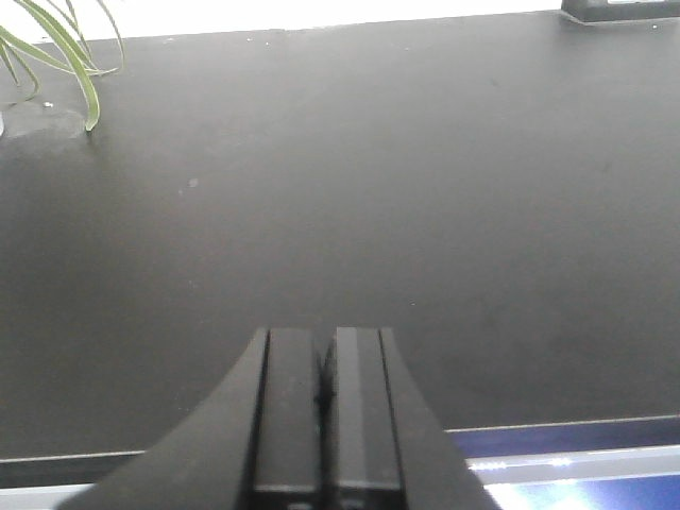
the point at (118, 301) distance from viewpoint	33 cm.
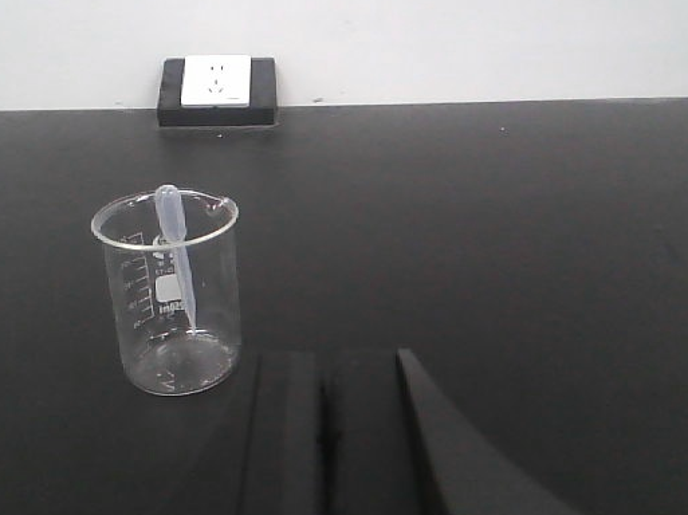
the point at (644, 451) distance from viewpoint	33 cm.
